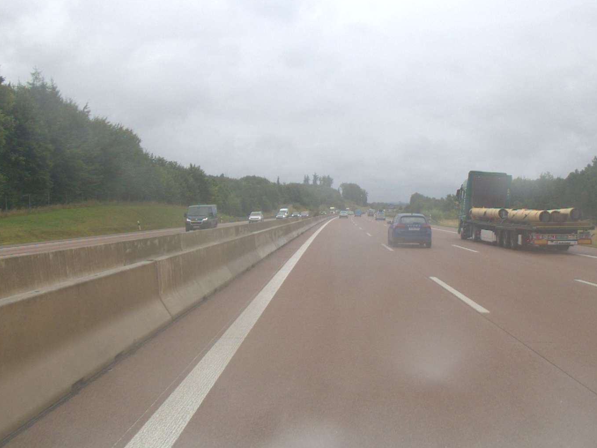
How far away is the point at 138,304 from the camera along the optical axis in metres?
8.63

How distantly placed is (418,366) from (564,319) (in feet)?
13.6

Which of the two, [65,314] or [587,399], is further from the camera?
[65,314]

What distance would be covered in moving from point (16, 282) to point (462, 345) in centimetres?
637

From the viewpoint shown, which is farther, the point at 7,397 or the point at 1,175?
the point at 1,175

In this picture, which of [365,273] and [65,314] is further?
[365,273]

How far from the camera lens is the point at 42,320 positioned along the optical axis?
5799 millimetres

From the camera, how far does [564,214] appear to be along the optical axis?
27.0 meters

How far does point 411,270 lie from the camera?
1875cm

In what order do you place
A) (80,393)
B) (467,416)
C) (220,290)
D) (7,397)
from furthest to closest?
(220,290) > (80,393) > (467,416) > (7,397)

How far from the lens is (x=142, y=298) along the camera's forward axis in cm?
879

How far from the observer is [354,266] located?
2002 cm

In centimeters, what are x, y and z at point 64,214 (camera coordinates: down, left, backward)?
(-93, 2499, -7838)

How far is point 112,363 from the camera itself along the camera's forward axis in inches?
273

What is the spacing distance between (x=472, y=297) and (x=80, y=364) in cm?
842

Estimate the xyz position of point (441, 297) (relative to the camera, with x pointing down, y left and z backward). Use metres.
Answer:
(1.29, -2.63, -13.01)

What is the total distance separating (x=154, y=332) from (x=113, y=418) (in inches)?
128

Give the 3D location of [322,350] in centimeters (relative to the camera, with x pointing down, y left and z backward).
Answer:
(135, -27, -800)

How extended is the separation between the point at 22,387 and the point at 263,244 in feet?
59.8

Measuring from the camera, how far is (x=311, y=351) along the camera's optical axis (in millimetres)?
7822

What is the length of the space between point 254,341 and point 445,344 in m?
2.24

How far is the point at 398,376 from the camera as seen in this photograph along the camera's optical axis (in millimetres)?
6736

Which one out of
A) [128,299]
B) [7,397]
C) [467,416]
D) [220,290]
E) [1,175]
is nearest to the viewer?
[7,397]
